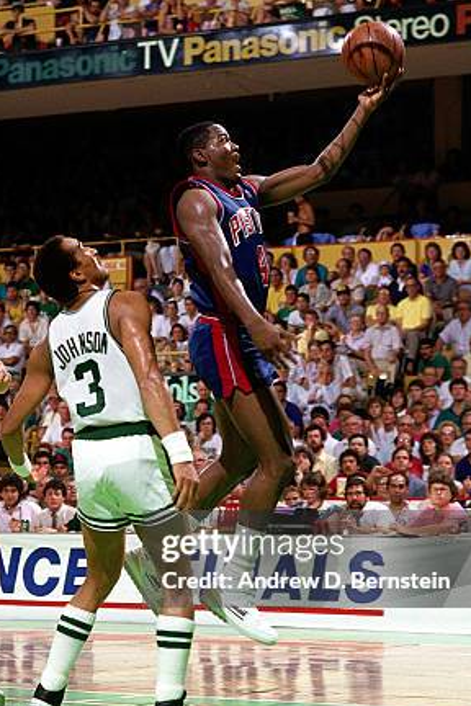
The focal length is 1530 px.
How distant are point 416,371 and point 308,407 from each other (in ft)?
4.48

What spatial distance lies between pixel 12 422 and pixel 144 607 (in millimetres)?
7188

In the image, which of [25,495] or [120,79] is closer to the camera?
[25,495]

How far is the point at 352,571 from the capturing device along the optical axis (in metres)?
13.1

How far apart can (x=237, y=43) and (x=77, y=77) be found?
95.3 inches

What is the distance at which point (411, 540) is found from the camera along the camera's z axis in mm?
12785

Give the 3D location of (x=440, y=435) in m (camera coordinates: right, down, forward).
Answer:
(1.92, 0.77, 14.30)

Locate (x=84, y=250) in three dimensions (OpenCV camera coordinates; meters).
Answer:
(-0.66, -0.45, 6.68)

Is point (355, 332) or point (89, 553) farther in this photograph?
point (355, 332)

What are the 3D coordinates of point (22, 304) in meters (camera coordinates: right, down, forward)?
(-2.85, -0.64, 20.38)

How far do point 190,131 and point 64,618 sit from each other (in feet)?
8.01

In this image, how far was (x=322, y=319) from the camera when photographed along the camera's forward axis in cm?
1720

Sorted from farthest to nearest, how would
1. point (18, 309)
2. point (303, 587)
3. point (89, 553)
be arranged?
point (18, 309) → point (303, 587) → point (89, 553)

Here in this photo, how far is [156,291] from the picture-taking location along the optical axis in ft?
64.3

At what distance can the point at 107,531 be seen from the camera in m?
6.53

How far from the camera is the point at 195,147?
736cm

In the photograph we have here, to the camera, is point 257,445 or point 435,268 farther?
point 435,268

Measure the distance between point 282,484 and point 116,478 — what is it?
1097 mm

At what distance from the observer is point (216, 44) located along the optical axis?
63.7ft

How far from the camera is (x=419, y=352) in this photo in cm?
1665

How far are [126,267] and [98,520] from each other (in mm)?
14042

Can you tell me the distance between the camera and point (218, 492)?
292 inches

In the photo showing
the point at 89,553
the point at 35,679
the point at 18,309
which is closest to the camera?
the point at 89,553
